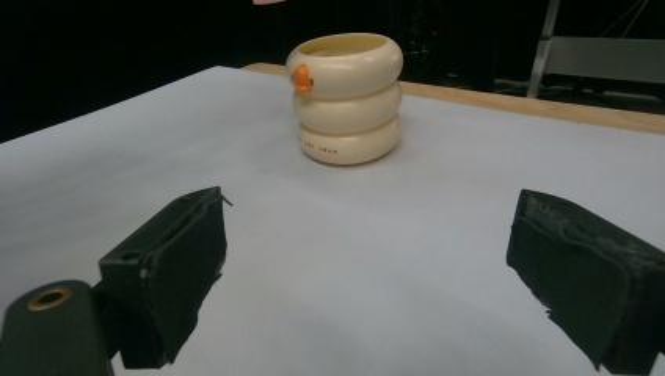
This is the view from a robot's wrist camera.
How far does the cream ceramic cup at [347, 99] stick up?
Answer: Roughly 97 millimeters.
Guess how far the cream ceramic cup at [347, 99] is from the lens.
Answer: Roughly 279 millimeters.
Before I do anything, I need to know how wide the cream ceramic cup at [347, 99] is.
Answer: Roughly 94 millimeters.
